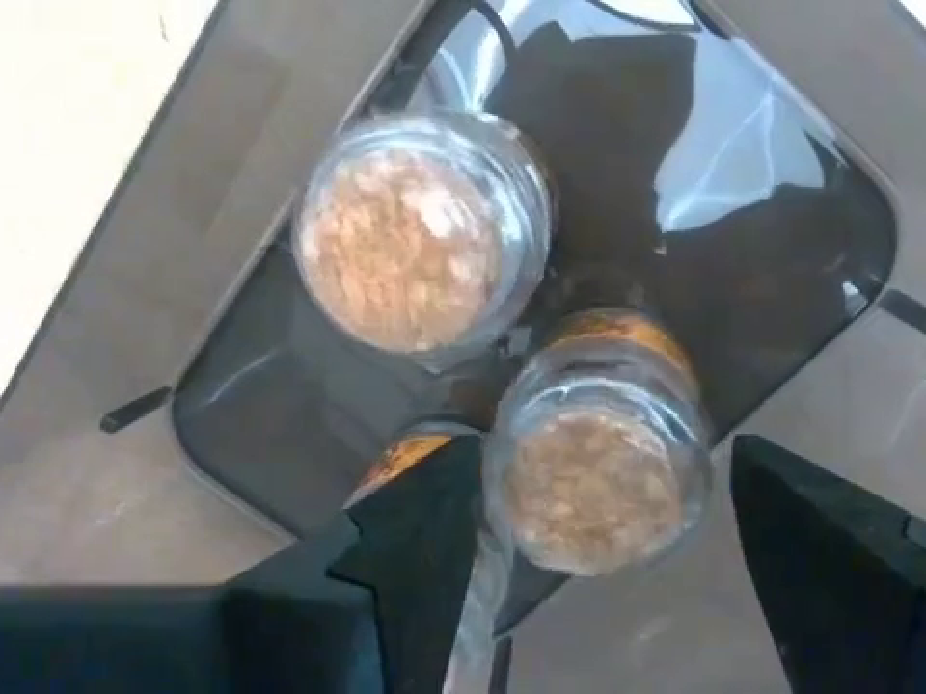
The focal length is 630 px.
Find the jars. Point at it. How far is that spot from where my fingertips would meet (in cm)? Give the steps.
Where the fingertips would meet: at (610, 458), depth ≈ 10.9 cm
Jars: at (427, 228), depth ≈ 9.0 cm
Forward = object depth − fingertip depth = 9.0 − 10.9 = -1.9 cm
Right of the fingertips ≈ -2.8 cm
Down from the fingertips ≈ -3.6 cm
Total distance = √(forward² + right² + down²) = √((-1.9)² + (-2.8)² + (-3.6)²) = 4.9 cm
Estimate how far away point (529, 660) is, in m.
0.197
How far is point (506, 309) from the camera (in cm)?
9.7
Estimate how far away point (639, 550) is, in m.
0.100
